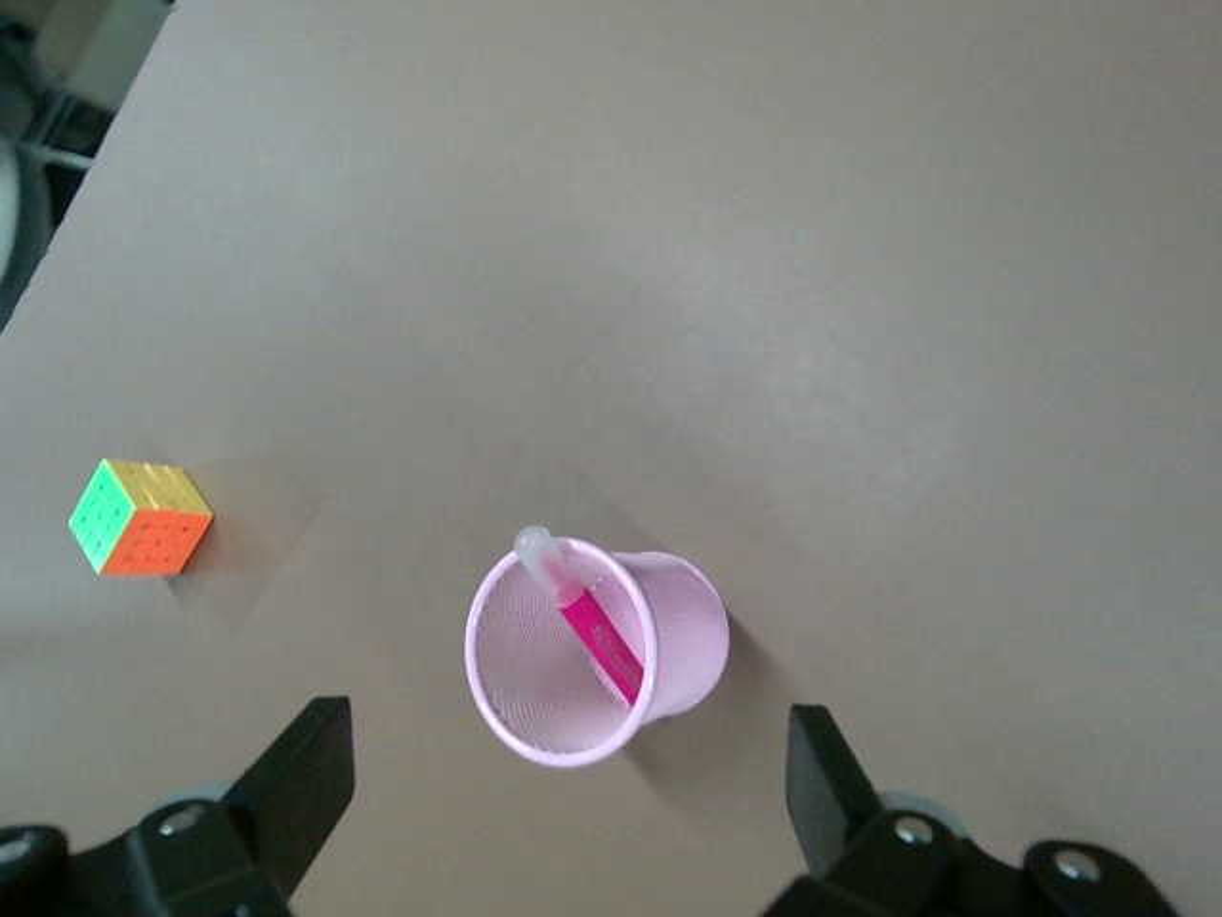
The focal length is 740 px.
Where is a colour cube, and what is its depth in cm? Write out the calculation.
Location: (138, 518)
Edge pixels: (139, 573), (143, 462)
Size in pixels = √((143 − 139)² + (573 − 462)²) = 111 px
Real size ≈ 8.2 cm
Depth = focal length × real size / size in pixels = 740 × 8.2 / 111 = 54.7 cm
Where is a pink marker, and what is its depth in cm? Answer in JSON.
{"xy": [594, 631], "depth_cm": 32.2}
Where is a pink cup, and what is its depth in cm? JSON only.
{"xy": [667, 640], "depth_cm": 29.5}
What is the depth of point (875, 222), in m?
0.353
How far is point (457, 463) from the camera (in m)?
0.454
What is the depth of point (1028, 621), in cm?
30.6
